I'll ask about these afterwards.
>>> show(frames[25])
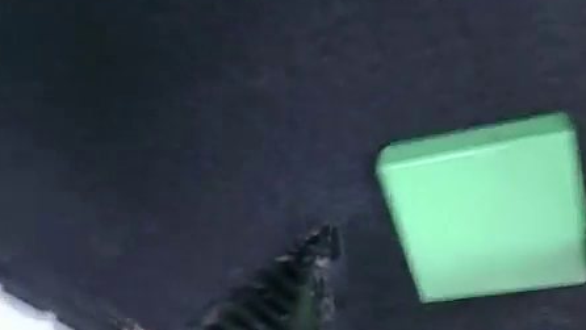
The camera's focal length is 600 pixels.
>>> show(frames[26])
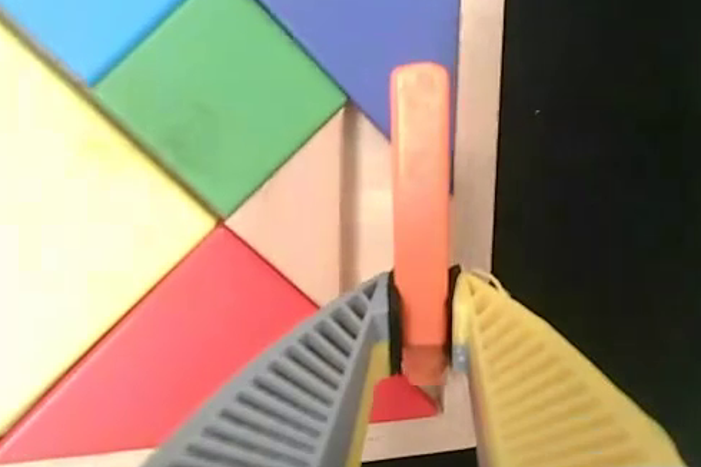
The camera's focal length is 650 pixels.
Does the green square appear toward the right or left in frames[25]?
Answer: right
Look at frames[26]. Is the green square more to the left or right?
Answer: left
